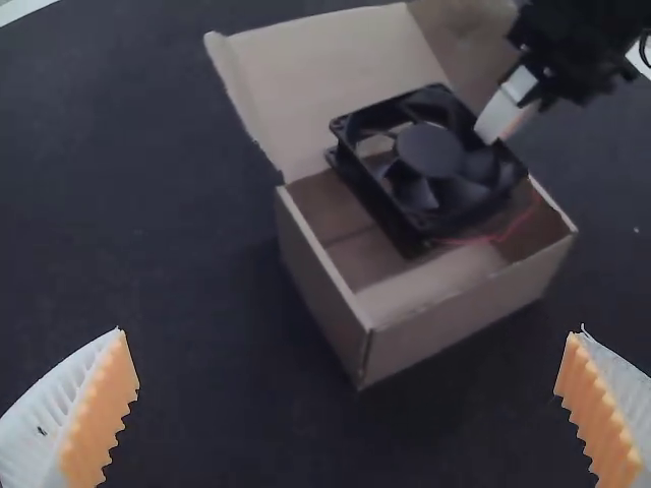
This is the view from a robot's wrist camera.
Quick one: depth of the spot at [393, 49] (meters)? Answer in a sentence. The spot at [393, 49] lies at roughly 0.432 m from the camera.
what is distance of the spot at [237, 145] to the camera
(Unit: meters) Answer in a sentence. The distance between the camera and the spot at [237, 145] comes out to 0.528 m.
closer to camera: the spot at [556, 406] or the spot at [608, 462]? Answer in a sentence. Between the spot at [608, 462] and the spot at [556, 406], the nearer to the camera turns out to be the spot at [608, 462].
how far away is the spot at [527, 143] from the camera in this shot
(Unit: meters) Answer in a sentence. The spot at [527, 143] sits 0.561 m from the camera.
